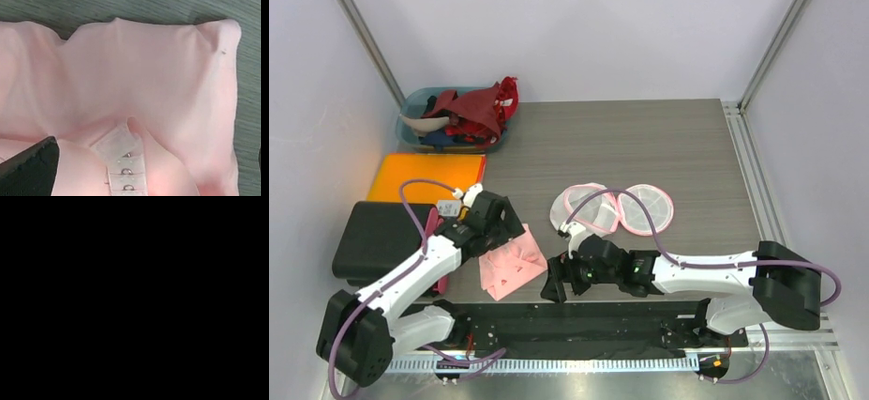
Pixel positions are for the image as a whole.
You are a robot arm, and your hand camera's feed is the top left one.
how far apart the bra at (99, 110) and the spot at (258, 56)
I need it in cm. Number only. 11.2
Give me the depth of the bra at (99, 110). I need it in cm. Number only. 18.4
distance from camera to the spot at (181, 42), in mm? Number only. 191
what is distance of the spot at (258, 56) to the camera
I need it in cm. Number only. 22.0
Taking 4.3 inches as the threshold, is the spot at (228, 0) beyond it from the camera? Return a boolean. True
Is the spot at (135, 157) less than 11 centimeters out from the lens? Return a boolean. False
